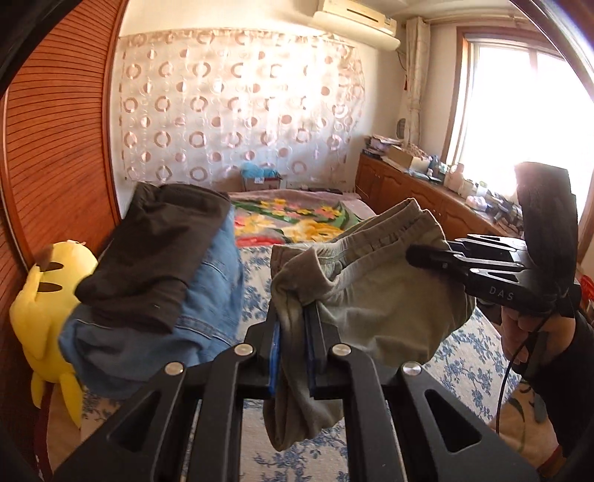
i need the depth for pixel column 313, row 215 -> 124.3 centimetres or so.
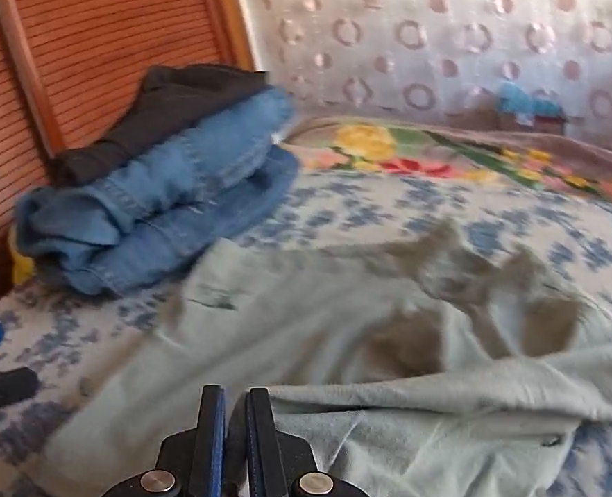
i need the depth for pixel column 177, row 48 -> 111.9 centimetres or so.
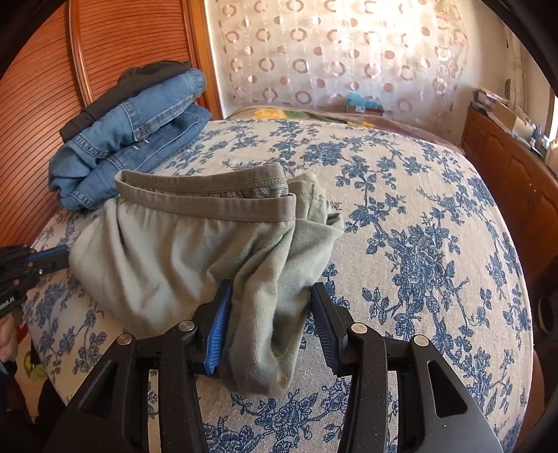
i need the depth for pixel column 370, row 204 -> 17.7 centimetres or so.
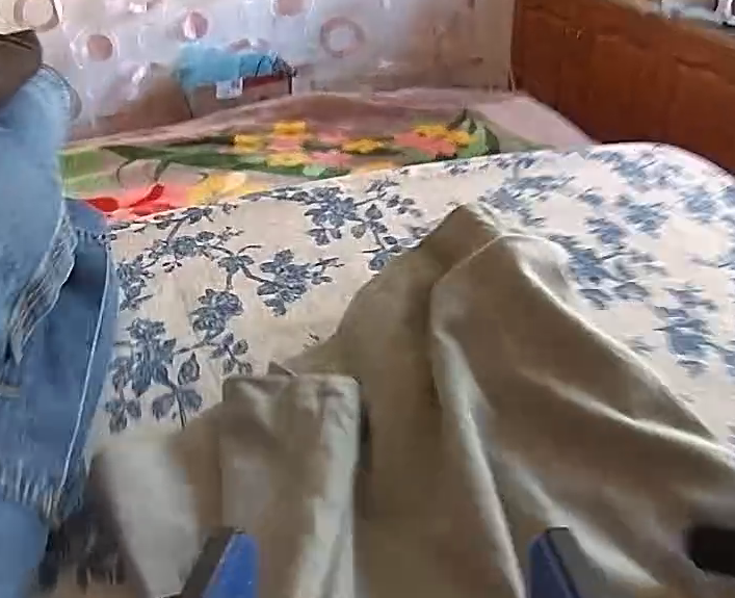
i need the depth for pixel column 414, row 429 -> 20.5 centimetres or so.
